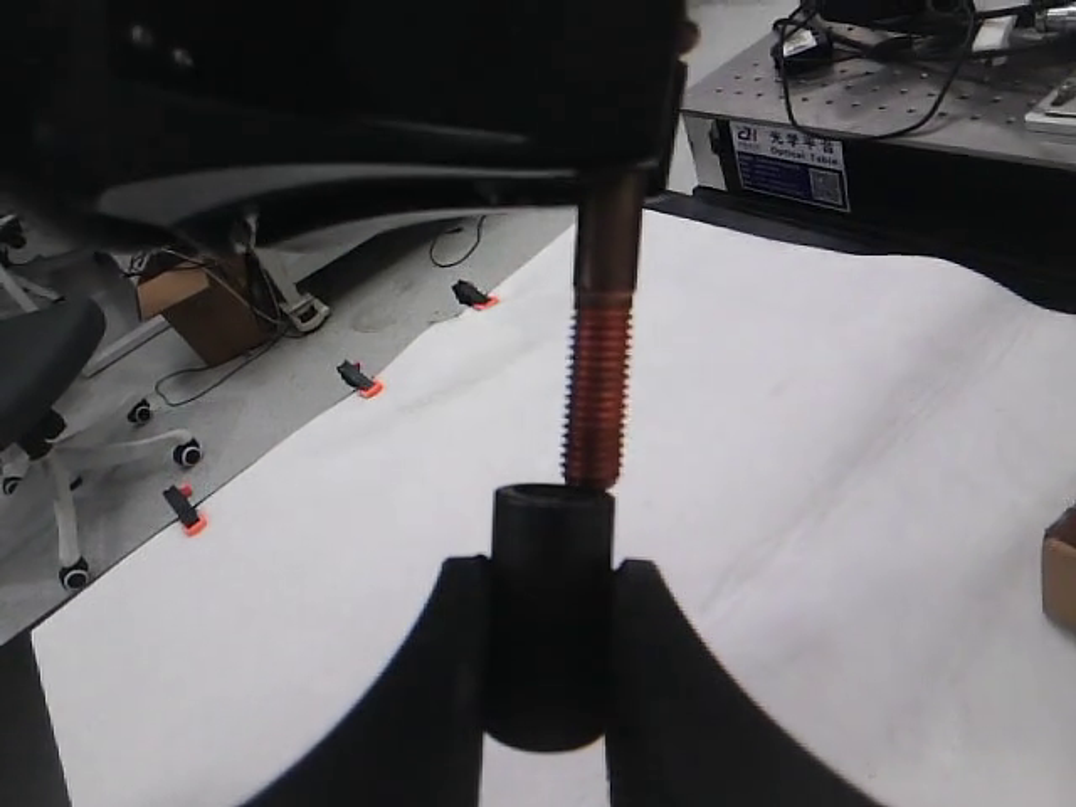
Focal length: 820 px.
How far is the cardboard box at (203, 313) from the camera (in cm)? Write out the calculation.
Actual size ≈ 32.2 cm
Edge pixels: (177, 261), (227, 360)
Size in pixels = sqrt((227 - 177)^2 + (360 - 261)^2) = 111 px
Distance = focal length * actual size / size in pixels = 820 * 32.2 / 111 = 237.9 cm
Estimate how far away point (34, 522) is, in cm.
217.3
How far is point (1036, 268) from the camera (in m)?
0.56
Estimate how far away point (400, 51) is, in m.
0.10
